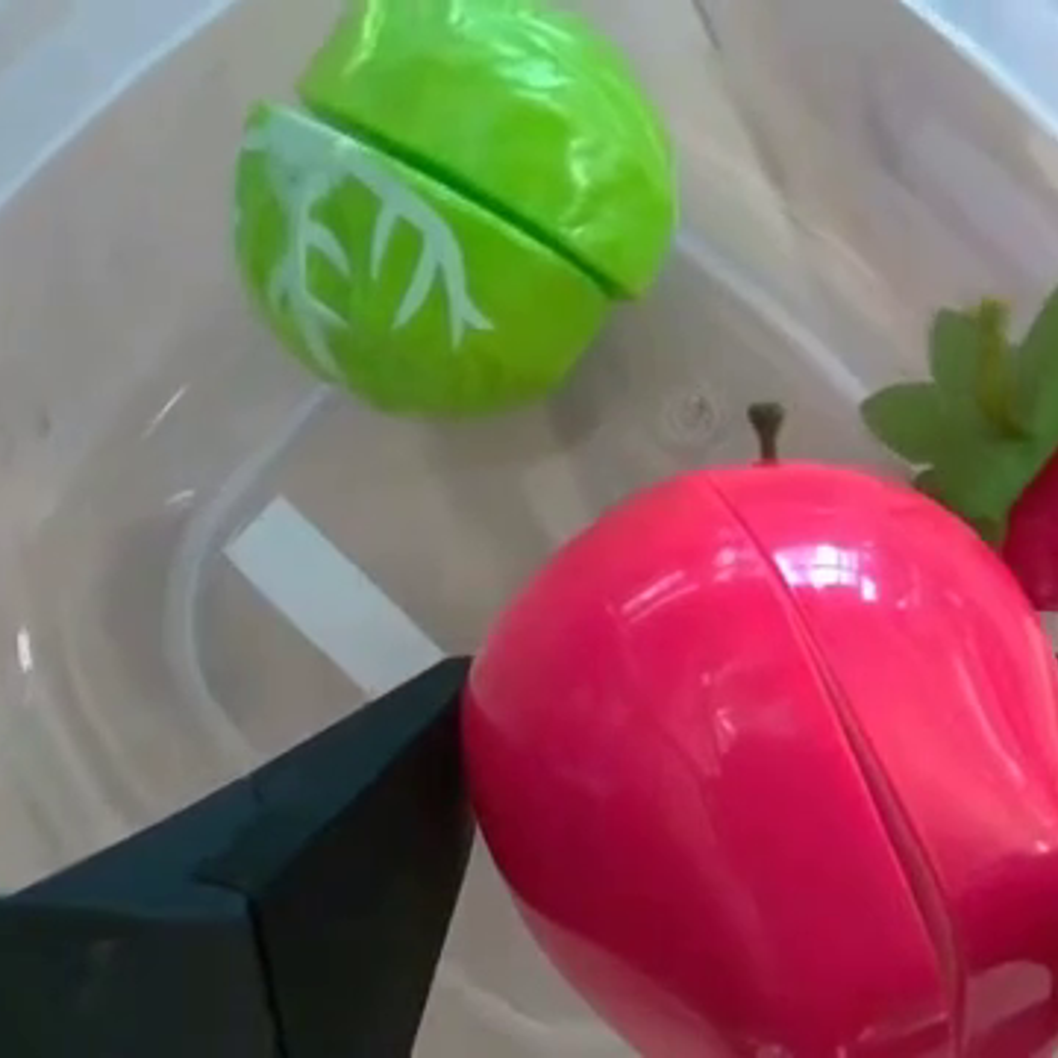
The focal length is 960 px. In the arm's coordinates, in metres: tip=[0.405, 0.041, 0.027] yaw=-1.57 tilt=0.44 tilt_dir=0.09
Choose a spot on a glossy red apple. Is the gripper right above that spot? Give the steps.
Glossy red apple: at (774, 739)
Where the gripper would land: (766, 695)
Gap right in the image ≈ -0.001 m
Gap up in the image ≈ 0.001 m
Image right, in the arm's axes = (cos(yaw), sin(yaw)) = (cos(-1.57), sin(-1.57)) = (0.001, -1.000)
Image up, in the arm's axes = (-sin(yaw), cos(yaw)) = (1.000, 0.001)
Move = gap right × image right + gap up × image up = -0.001 × (0.001, -1.000) + 0.001 × (1.000, 0.001) = (0.001, 0.001) m
Target = tip + move = (0.405, 0.041) + (0.001, 0.001) = (0.406, 0.042) m
Distance to move = √(0.001² + 0.001²) = 0.001 m
Lined up (within 0.02 m)? 0.001 < 0.02, so yes
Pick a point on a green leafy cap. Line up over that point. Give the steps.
Green leafy cap: at (977, 424)
Where the gripper would land: (766, 695)
Gap right in the image ≈ 0.030 m
Gap up in the image ≈ 0.035 m
Image right, in the arm's axes = (cos(yaw), sin(yaw)) = (cos(-1.57), sin(-1.57)) = (0.001, -1.000)
Image up, in the arm's axes = (-sin(yaw), cos(yaw)) = (1.000, 0.001)
Move = gap right × image right + gap up × image up = 0.030 × (0.001, -1.000) + 0.035 × (1.000, 0.001) = (0.035, -0.030) m
Target = tip + move = (0.405, 0.041) + (0.035, -0.030) = (0.440, 0.011) m
Distance to move = √(0.035² + (-0.030)²) = 0.046 m
Already lined up (within 0.02 m)? 0.046 ≥ 0.02, so no
